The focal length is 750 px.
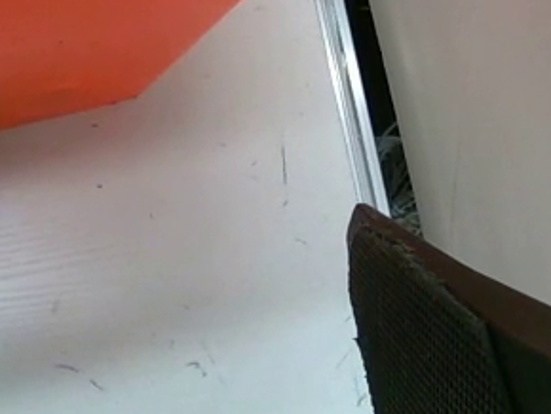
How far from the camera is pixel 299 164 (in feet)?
1.846

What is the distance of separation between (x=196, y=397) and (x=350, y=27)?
34.4cm

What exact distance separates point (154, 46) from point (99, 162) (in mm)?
140

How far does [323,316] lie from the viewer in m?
0.552

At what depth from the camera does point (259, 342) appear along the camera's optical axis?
0.529m

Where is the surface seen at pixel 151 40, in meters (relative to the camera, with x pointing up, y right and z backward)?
(0.085, -0.063, -0.370)

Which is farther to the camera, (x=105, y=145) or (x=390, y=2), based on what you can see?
(x=390, y=2)

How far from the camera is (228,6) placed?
1.178 feet

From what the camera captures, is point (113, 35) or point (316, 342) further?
point (316, 342)

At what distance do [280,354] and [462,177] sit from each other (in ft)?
0.632

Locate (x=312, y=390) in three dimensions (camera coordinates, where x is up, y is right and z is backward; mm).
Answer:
(-127, 24, -540)

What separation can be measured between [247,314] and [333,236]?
8.9 centimetres

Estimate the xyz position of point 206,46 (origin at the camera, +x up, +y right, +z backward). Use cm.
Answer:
(12.0, -5.2, -54.7)

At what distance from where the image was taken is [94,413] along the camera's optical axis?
47.8 cm

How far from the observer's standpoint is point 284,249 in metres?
0.547

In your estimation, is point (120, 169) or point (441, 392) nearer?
point (441, 392)

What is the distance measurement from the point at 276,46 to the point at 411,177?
16.7 cm

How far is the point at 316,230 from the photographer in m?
0.560

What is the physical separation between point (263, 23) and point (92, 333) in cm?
26.4

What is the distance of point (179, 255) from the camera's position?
0.515 m

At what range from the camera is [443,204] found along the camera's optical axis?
2.013 feet

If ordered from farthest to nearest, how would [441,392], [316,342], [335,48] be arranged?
[335,48] → [316,342] → [441,392]

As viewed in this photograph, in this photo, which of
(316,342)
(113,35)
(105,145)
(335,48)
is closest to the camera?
(113,35)
